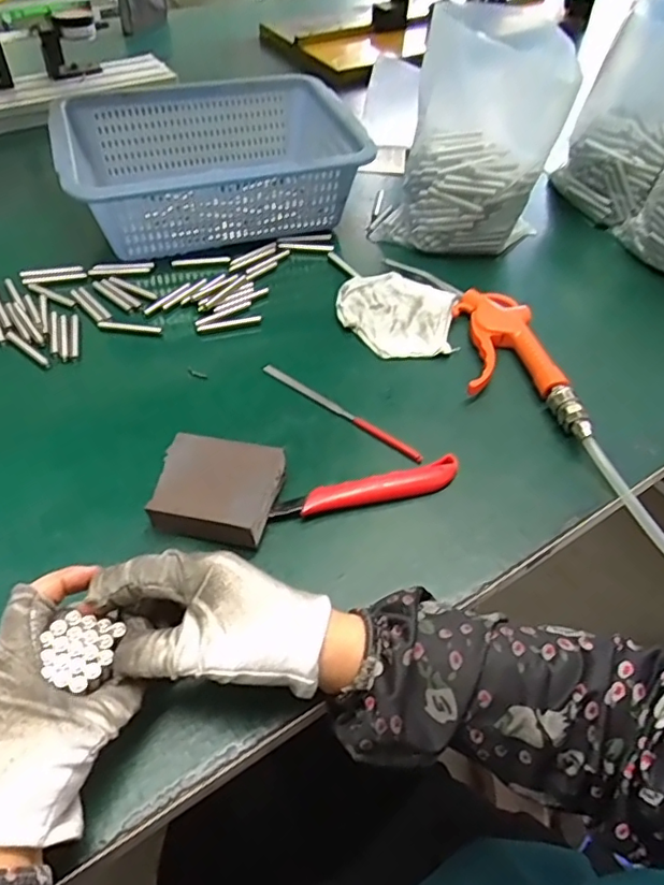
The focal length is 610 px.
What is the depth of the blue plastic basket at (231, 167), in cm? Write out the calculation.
Edges: (59, 183), (375, 149)
Actual span ≈ 34.5 cm
Span in pixels = √((375 − 59)² + (183 − 149)²) = 318 px
Depth = focal length × actual span / span in pixels = 610 × 34.5 / 318 = 66.2 cm
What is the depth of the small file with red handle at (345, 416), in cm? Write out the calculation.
Edges: (264, 366), (422, 460)
Actual span ≈ 14.7 cm
Span in pixels = √((422 − 264)² + (460 − 366)²) = 184 px
Depth = focal length × actual span / span in pixels = 610 × 14.7 / 184 = 48.7 cm
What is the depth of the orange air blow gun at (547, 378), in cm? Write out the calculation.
Edges: (497, 293), (579, 440)
Actual span ≈ 14.3 cm
Span in pixels = √((579 − 497)² + (440 − 293)²) = 168 px
Depth = focal length × actual span / span in pixels = 610 × 14.3 / 168 = 51.9 cm
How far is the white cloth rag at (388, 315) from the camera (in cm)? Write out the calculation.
Edges: (336, 315), (452, 315)
Actual span ≈ 10.7 cm
Span in pixels = 452 − 336 = 116 px
Depth = focal length × actual span / span in pixels = 610 × 10.7 / 116 = 56.3 cm
